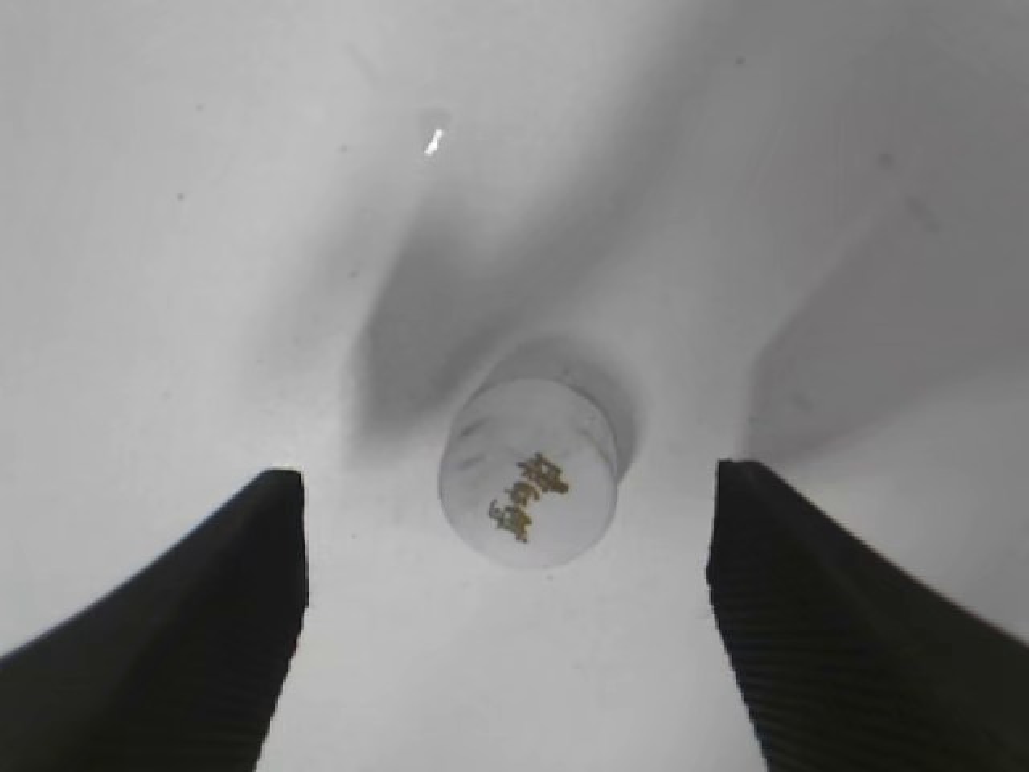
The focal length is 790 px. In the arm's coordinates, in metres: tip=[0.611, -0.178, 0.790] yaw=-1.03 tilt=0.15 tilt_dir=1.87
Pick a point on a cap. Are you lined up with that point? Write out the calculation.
Cap: at (528, 472)
Where the gripper would land: (514, 504)
Gap right in the picture ≈ 0.002 m
Gap up in the picture ≈ 0.006 m
Picture right, in the arm's axes = (cos(yaw), sin(yaw)) = (cos(-1.03), sin(-1.03)) = (0.515, -0.857)
Picture up, in the arm's axes = (-sin(yaw), cos(yaw)) = (0.857, 0.515)
Move = gap right × picture right + gap up × picture up = 0.002 × (0.515, -0.857) + 0.006 × (0.857, 0.515) = (0.006, 0.001) m
New position = tip + move = (0.611, -0.178) + (0.006, 0.001) = (0.617, -0.177) m
Length of the move = √(0.006² + 0.001²) = 0.006 m
Lined up (within 0.02 m)? 0.006 < 0.02, so yes
